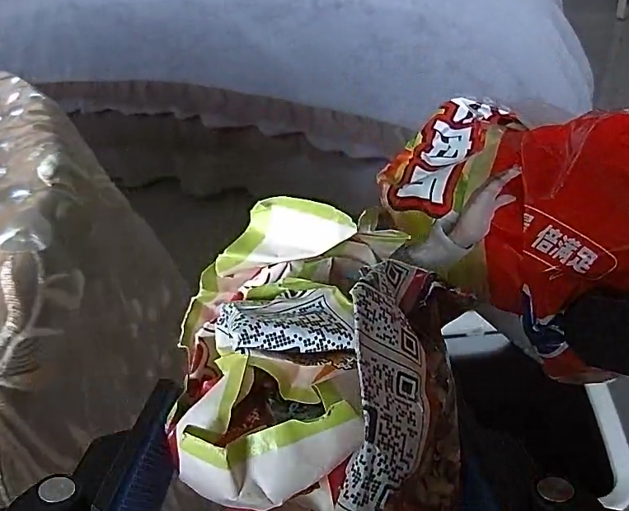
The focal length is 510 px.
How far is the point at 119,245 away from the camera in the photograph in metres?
0.264

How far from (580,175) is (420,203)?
0.140ft

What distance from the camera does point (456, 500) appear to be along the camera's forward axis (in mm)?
81

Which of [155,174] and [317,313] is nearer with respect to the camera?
[317,313]

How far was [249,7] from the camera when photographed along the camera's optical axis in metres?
0.711

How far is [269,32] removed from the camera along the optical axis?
0.726m

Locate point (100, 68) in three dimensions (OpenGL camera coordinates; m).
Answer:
(-0.411, 0.363, -0.873)

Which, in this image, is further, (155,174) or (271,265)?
(155,174)

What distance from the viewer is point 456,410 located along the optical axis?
0.093 m

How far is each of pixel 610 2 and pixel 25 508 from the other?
10.113ft

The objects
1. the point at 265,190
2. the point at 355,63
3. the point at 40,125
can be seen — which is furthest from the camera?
the point at 265,190

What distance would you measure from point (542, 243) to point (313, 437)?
5.8cm

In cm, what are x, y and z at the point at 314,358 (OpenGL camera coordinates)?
(0.0, -1.6, -8.0)

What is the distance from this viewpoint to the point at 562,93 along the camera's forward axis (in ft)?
2.007

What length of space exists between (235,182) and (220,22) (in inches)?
13.41

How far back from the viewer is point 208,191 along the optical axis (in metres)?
1.023

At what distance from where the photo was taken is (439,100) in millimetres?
683

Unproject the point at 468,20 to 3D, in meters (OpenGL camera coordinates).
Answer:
(0.210, 0.320, -0.615)

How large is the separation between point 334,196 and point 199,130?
281mm

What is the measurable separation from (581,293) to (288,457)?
6.4 centimetres

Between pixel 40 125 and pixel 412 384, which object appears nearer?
pixel 412 384

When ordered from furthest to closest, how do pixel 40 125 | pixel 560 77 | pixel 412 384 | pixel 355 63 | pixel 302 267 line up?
pixel 355 63, pixel 560 77, pixel 40 125, pixel 302 267, pixel 412 384

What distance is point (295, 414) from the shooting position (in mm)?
79
